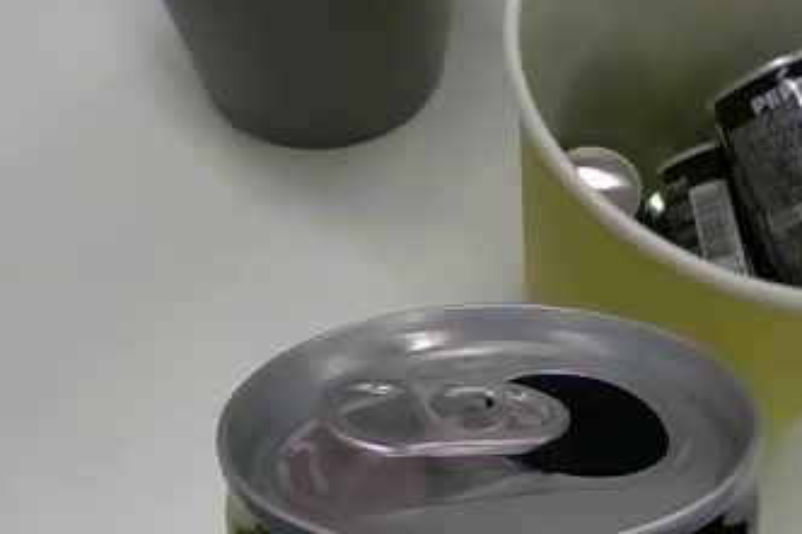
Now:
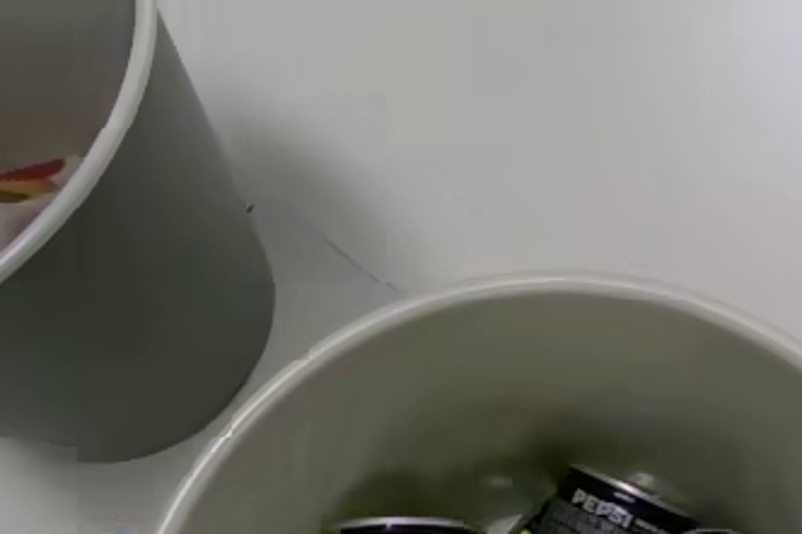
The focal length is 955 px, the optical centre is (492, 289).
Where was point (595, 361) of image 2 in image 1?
out of view
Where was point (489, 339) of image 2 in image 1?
out of view
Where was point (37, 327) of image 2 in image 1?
out of view
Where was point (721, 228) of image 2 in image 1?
out of view
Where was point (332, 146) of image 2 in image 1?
out of view
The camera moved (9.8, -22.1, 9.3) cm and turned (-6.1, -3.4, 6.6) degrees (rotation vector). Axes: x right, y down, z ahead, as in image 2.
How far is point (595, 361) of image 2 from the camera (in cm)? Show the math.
Match in image 1: out of view, so can't triangulate
Estimated depth ≈ 27.9 cm
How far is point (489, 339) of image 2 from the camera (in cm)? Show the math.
Match in image 1: out of view, so can't triangulate
Estimated depth ≈ 26.7 cm
